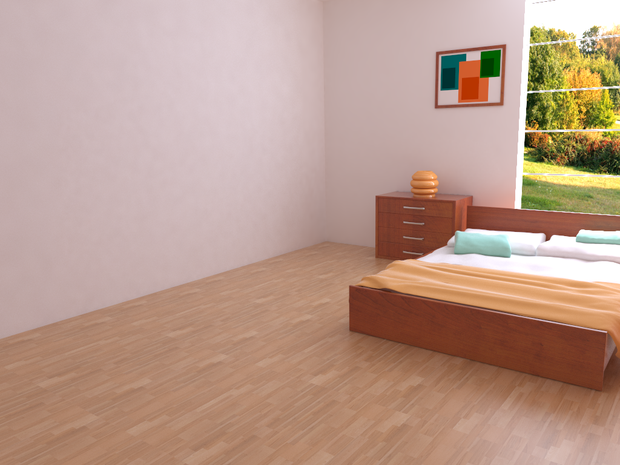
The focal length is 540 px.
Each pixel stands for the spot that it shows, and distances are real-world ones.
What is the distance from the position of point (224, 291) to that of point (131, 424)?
199cm

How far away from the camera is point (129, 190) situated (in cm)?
403

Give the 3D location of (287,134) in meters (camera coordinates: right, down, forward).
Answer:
(-0.22, -1.00, 5.45)

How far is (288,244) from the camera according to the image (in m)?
5.63

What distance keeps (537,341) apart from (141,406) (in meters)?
1.96

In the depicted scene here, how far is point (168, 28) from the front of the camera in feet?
13.7

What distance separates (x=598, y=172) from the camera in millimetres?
6246

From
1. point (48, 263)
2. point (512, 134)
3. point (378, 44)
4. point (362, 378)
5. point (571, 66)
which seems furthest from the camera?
point (571, 66)

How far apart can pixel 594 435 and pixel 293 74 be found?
4.26m

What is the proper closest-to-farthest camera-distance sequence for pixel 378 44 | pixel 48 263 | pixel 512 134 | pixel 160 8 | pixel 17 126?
1. pixel 17 126
2. pixel 48 263
3. pixel 160 8
4. pixel 512 134
5. pixel 378 44

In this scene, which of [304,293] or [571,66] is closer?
[304,293]

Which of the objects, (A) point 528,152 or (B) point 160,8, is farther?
(A) point 528,152

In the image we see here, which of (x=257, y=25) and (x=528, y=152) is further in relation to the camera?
(x=528, y=152)

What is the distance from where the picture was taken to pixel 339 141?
19.2ft

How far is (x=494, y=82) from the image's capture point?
477cm

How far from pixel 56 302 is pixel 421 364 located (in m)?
2.46

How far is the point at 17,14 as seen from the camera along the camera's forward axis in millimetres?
3283

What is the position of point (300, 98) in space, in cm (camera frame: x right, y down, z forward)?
(-10, -138, 556)

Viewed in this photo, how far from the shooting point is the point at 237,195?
495cm

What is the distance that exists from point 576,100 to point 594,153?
652 millimetres

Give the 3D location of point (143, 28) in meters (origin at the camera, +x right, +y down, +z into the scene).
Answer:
(-1.24, -1.52, 3.99)

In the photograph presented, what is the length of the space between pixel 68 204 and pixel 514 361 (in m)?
2.97

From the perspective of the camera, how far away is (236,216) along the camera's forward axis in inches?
196
